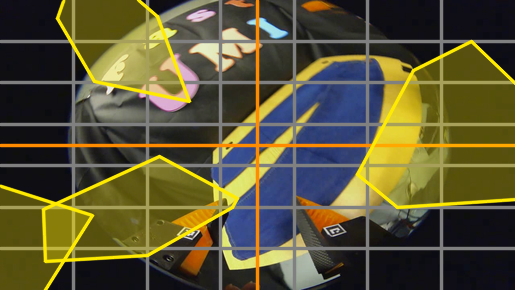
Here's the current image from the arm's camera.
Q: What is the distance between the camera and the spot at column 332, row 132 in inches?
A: Approx. 10.4 in.
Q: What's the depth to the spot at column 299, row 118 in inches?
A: Approx. 15.8 in.
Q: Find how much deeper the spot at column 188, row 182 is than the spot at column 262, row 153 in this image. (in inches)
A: Approx. 12.9 in.
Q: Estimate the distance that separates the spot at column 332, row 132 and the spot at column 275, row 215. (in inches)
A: Approx. 9.6 in.
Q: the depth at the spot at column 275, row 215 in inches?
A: Approx. 9.1 in.
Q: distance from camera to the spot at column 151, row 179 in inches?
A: Approx. 23.2 in.
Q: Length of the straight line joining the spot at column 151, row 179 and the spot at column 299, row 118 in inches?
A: Approx. 35.6 in.
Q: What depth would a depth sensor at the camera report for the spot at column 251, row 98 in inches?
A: Approx. 27.0 in.
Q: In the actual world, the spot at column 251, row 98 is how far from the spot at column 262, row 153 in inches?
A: Approx. 16.9 in.
